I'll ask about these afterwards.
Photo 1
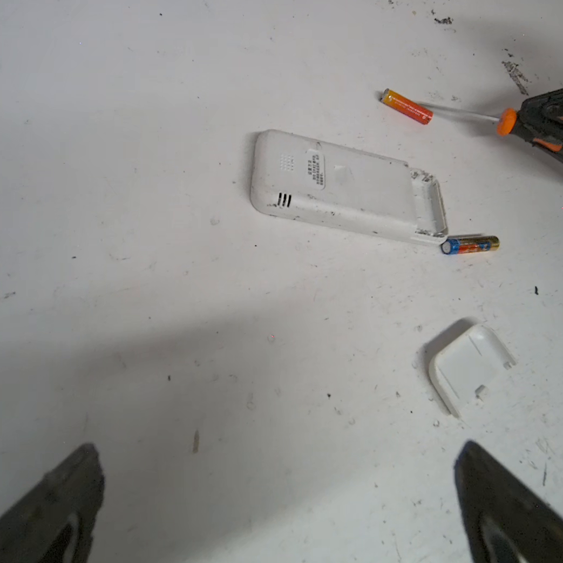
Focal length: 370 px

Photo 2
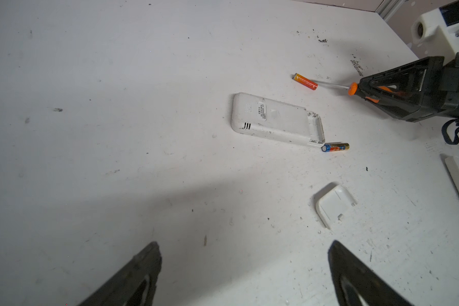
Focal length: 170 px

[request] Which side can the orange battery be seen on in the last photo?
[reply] right
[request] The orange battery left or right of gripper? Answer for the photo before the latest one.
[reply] right
